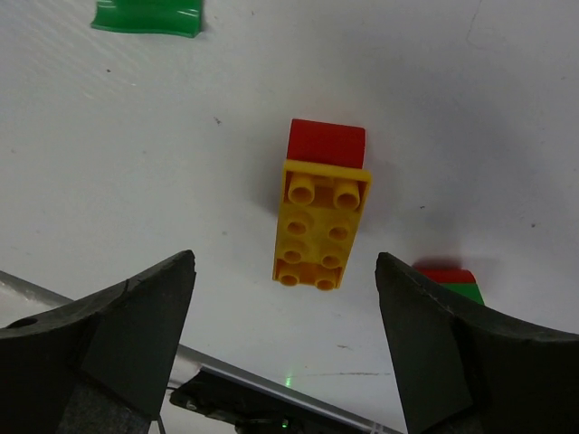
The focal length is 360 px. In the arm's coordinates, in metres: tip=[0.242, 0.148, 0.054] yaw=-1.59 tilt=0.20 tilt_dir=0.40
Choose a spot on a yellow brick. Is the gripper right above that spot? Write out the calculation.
Yellow brick: pixel (321, 226)
Spot straight below the gripper: (284, 258)
Gap right in the picture ≈ 0.015 m
Gap up in the picture ≈ 0.017 m
Picture right, in the arm's axes = (cos(yaw), sin(yaw)) = (cos(-1.59), sin(-1.59)) = (-0.019, -1.000)
Picture up, in the arm's axes = (-sin(yaw), cos(yaw)) = (1.000, -0.019)
Move = gap right × picture right + gap up × picture up = 0.015 × (-0.019, -1.000) + 0.017 × (1.000, -0.019) = (0.017, -0.015) m
Target = tip + move = (0.242, 0.148) + (0.017, -0.015) = (0.259, 0.133) m
Length of the move = √(0.017² + (-0.015)²) = 0.023 m
Lined up (within 0.02 m)? 0.023 ≥ 0.02, so no
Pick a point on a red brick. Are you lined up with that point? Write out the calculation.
Red brick: pixel (326, 144)
Spot straight below the gripper: (284, 258)
Gap right in the picture ≈ 0.015 m
Gap up in the picture ≈ 0.039 m
Picture right, in the arm's axes = (cos(yaw), sin(yaw)) = (cos(-1.59), sin(-1.59)) = (-0.019, -1.000)
Picture up, in the arm's axes = (-sin(yaw), cos(yaw)) = (1.000, -0.019)
Move = gap right × picture right + gap up × picture up = 0.015 × (-0.019, -1.000) + 0.039 × (1.000, -0.019) = (0.039, -0.016) m
Target = tip + move = (0.242, 0.148) + (0.039, -0.016) = (0.281, 0.132) m
Length of the move = √(0.039² + (-0.016)²) = 0.042 m
Lined up (within 0.02 m)? 0.042 ≥ 0.02, so no
